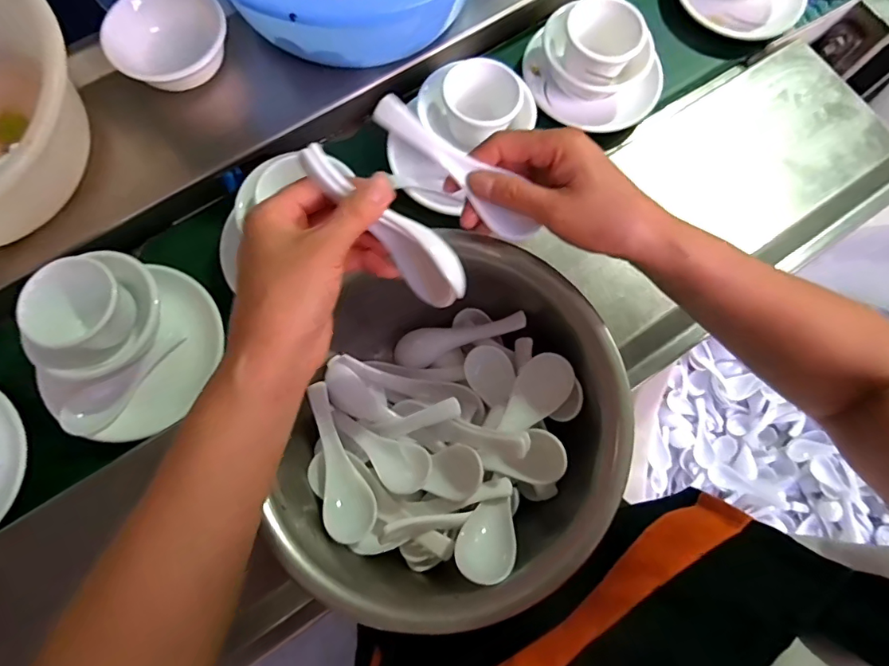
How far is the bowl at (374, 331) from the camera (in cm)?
34.3
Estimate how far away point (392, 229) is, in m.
0.270
